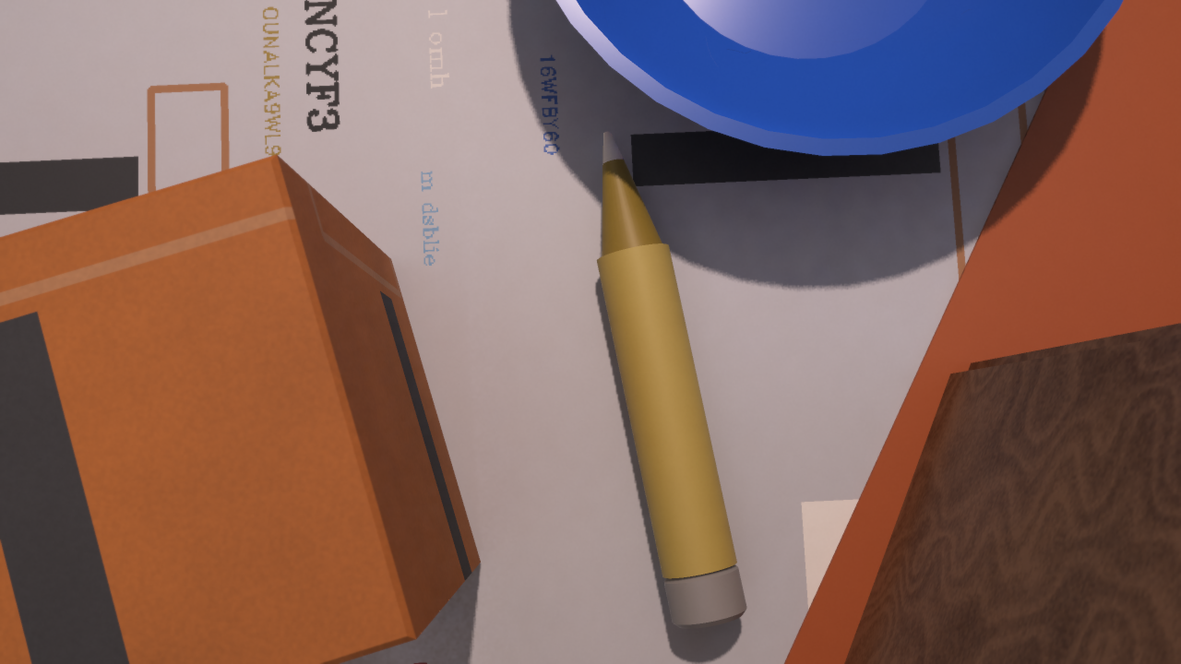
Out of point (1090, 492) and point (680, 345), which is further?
point (680, 345)

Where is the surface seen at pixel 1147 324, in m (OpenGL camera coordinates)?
(0.112, 0.002, -0.215)

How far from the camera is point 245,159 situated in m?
0.22

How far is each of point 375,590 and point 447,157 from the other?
111 mm

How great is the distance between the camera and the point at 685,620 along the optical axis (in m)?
0.20

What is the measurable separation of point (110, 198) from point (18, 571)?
10.8 centimetres

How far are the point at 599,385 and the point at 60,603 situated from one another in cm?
10.9

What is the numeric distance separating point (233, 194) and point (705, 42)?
11.2cm

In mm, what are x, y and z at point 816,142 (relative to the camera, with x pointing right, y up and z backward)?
(39, 33, -186)

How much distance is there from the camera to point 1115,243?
0.22m

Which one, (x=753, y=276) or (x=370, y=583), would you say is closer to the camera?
(x=370, y=583)

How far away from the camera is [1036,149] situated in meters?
0.22

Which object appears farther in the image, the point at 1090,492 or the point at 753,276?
the point at 753,276

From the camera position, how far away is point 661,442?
0.20 m

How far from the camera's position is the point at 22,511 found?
0.13 meters

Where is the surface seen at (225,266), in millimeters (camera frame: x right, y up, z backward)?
(-45, 8, -133)

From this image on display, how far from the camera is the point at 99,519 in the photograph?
13.0 cm

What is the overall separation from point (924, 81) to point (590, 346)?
0.270 feet

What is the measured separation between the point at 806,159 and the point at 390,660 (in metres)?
0.13

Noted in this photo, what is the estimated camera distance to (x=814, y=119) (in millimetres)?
200

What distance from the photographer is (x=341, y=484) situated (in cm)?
13.1
